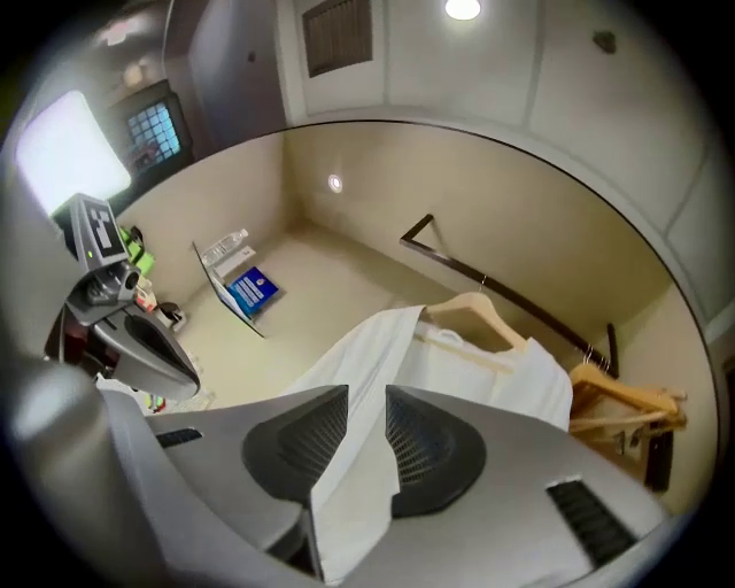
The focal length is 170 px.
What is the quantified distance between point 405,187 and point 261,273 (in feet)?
2.282

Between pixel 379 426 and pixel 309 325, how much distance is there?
18.41 inches

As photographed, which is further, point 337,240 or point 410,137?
point 337,240

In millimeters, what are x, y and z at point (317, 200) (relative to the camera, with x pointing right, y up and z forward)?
(-292, 543, 893)

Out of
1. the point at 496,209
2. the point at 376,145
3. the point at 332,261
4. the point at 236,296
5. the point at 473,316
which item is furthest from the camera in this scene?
the point at 332,261

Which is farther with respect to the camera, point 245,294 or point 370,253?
point 370,253

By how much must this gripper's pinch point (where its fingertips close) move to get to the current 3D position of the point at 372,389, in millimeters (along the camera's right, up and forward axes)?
(13, -109, 175)

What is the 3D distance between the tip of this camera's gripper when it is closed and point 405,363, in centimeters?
24.0

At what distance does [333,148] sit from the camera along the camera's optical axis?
59.7 centimetres

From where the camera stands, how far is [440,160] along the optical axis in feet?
1.382

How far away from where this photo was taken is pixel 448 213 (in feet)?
1.718

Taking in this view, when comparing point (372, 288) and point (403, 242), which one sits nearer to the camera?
point (403, 242)

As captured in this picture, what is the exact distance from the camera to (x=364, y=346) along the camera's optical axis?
36.2 cm

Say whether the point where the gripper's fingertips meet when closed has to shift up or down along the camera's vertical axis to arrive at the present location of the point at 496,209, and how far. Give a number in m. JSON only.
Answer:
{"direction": "up", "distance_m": 0.308}

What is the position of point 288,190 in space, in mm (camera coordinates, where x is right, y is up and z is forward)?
(-483, 640, 900)

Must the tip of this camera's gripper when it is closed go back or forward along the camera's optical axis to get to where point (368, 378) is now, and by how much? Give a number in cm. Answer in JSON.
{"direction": "forward", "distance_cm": 19.2}

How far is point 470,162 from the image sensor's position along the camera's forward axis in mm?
376

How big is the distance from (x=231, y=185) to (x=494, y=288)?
1142 millimetres

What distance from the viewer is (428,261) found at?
2.334 ft

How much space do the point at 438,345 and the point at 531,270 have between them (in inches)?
17.52

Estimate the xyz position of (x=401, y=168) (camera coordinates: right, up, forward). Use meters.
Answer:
(0.109, 0.437, 0.512)

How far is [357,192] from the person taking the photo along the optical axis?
0.696m

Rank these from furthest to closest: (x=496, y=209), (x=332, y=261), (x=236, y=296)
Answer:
(x=332, y=261) > (x=236, y=296) > (x=496, y=209)

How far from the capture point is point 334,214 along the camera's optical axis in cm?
88.7

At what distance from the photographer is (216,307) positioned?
673 mm

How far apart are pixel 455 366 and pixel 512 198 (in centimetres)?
47.3

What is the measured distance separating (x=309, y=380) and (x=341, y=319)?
30.9 centimetres
